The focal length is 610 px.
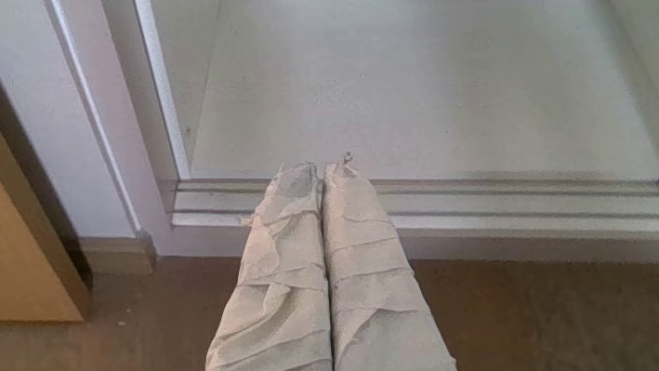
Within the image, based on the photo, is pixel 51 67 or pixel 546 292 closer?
pixel 51 67

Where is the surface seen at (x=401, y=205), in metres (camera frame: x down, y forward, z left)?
(0.028, 0.875, -0.098)

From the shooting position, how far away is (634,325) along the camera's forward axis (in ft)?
2.788

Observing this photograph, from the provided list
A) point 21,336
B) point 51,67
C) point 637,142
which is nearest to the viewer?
point 51,67

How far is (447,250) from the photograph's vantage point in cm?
89.4

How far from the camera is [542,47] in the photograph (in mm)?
1116

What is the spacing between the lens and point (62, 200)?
2.400 feet

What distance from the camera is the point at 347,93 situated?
102.7 centimetres

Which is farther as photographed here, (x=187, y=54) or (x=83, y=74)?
(x=187, y=54)

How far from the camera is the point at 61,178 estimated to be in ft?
2.293

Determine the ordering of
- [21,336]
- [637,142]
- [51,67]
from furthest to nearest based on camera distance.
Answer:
[637,142] > [21,336] > [51,67]

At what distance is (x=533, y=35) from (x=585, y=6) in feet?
0.508

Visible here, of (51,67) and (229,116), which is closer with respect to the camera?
(51,67)

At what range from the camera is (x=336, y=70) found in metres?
1.067

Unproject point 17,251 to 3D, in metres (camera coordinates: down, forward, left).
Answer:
(0.072, 0.627, 0.342)

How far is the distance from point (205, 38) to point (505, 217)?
1.824 ft

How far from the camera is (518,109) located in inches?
39.83

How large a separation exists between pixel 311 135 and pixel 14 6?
1.710 feet

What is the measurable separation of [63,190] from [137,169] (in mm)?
97

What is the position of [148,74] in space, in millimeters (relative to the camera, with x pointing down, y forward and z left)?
(-135, 724, 220)

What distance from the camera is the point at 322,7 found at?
1191 millimetres

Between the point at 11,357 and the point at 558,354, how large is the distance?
0.718 metres

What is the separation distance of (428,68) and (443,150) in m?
0.191
